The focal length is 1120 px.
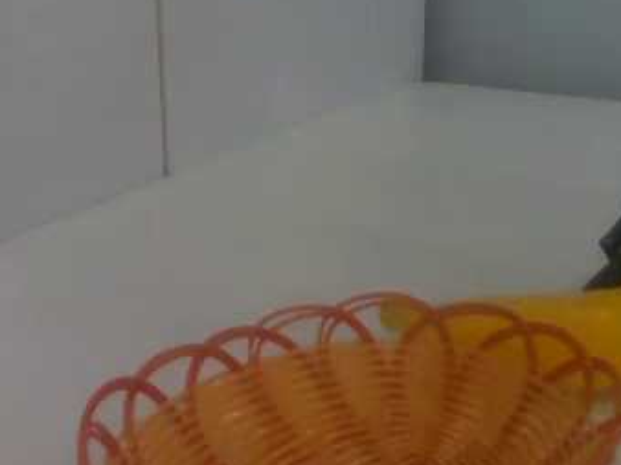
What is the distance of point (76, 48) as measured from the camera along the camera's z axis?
602 millimetres

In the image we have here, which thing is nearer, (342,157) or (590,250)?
(590,250)

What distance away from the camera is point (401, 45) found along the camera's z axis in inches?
36.91

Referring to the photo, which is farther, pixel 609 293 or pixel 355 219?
pixel 355 219

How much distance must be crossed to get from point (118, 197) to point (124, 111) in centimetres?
5.3

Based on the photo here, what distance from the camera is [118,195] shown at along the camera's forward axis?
2.177 feet

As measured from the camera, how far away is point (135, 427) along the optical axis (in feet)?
1.07

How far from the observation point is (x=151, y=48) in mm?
658

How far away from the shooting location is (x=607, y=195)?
0.67 m

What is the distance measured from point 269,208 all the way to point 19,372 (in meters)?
0.23

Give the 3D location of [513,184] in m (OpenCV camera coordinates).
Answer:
(0.122, -0.029, 0.692)

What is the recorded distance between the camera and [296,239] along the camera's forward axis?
1.959ft

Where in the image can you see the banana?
(583, 324)

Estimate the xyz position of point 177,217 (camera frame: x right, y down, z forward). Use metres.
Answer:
(-0.075, -0.008, 0.629)

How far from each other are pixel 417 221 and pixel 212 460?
0.31 m

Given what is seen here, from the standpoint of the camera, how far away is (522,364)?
38.3cm
